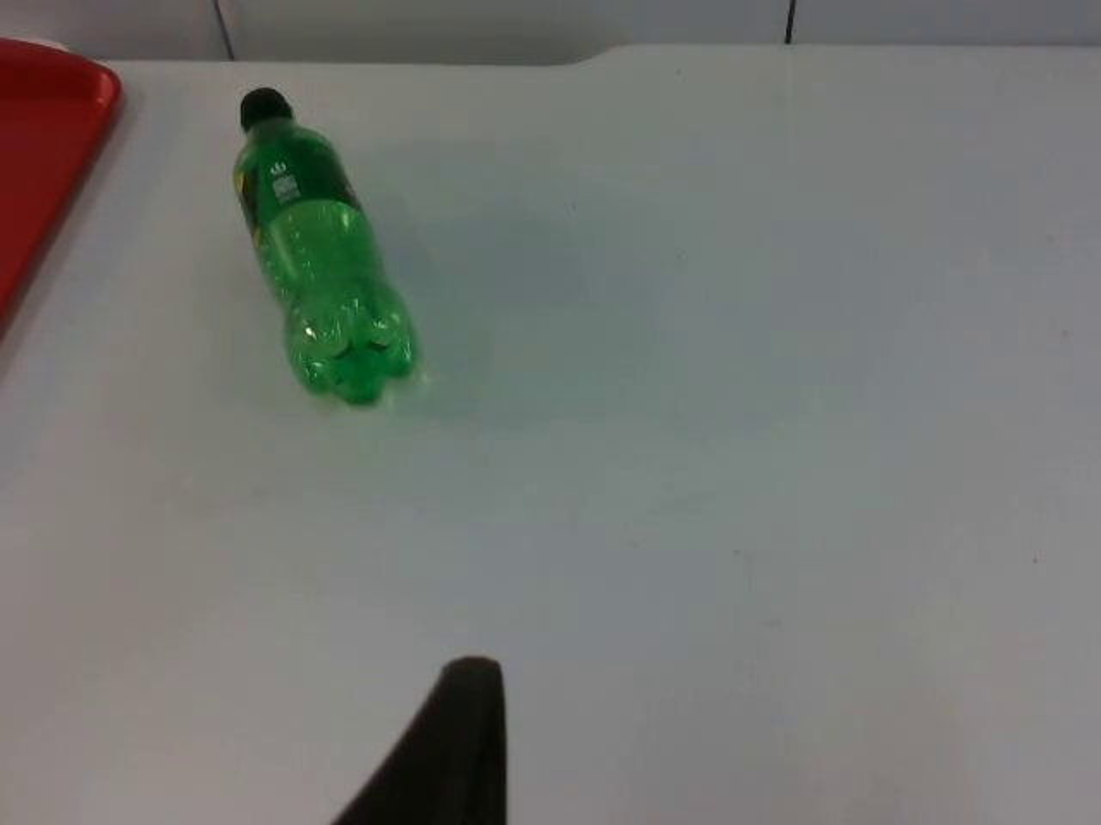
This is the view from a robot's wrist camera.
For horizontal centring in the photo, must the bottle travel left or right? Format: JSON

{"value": "right"}

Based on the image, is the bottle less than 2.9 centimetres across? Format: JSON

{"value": false}

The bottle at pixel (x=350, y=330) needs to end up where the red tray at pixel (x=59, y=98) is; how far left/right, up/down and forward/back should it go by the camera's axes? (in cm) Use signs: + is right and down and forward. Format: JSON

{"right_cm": -23.1, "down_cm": -17.6, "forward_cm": 20.5}

